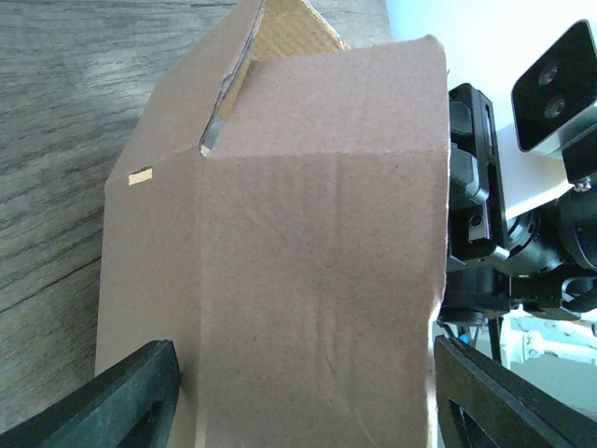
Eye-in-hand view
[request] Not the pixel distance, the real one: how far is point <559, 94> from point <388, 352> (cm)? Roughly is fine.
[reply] 14cm
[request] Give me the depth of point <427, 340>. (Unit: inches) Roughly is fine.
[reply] 3in
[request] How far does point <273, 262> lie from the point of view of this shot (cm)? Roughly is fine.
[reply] 8cm
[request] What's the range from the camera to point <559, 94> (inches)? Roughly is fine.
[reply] 6in
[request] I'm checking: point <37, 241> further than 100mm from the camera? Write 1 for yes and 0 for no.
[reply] 1
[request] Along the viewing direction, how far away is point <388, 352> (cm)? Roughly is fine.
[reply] 8cm
